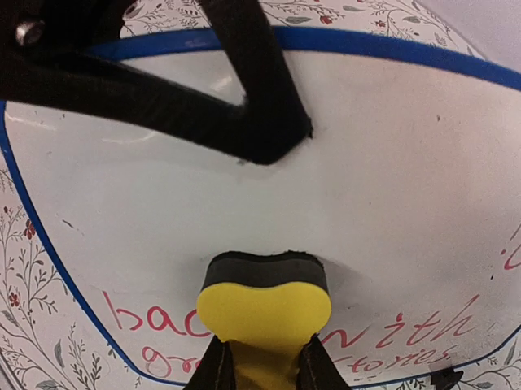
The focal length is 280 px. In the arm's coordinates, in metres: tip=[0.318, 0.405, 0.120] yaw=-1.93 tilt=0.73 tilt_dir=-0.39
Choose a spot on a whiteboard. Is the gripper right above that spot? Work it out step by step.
Whiteboard: pixel (400, 192)
Spot straight below the gripper: (265, 335)
Gap right in the picture: about 0.039 m
Gap up in the picture: about 0.044 m
Picture right, in the arm's axes = (cos(yaw), sin(yaw)) = (cos(-1.93), sin(-1.93)) = (-0.352, -0.936)
Picture up, in the arm's axes = (-sin(yaw), cos(yaw)) = (0.936, -0.352)
Move = gap right * picture right + gap up * picture up = 0.039 * (-0.352, -0.936) + 0.044 * (0.936, -0.352) = (0.027, -0.052) m
Target = tip + move = (0.318, 0.405) + (0.027, -0.052) = (0.345, 0.353) m
Distance to move = sqrt(0.027^2 + (-0.052)^2) = 0.059 m
Lined up (within 0.02 m)? 0.059 >= 0.02, so no
